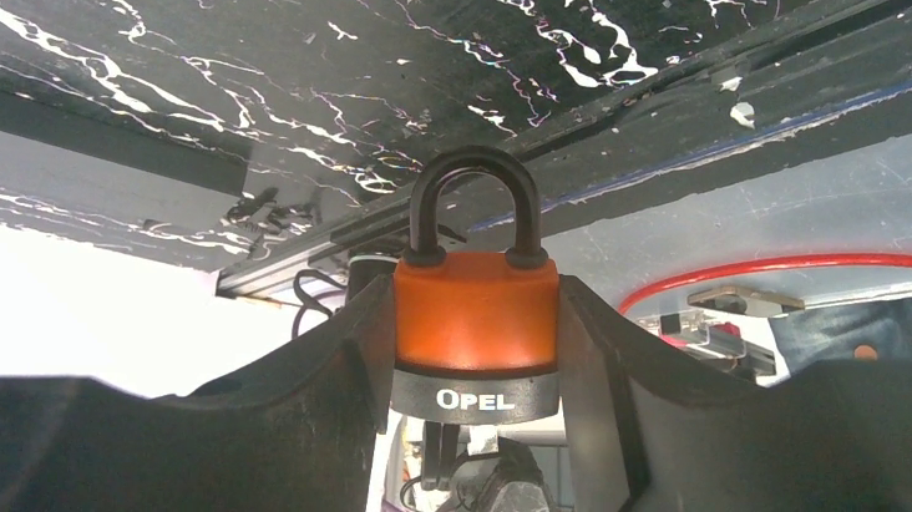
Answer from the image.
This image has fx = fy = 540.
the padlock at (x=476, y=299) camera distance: 0.133 m
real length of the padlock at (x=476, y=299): 0.070 m
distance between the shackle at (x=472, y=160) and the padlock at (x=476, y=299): 0.034 m
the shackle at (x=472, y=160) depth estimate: 0.133 m
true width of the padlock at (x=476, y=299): 0.042 m
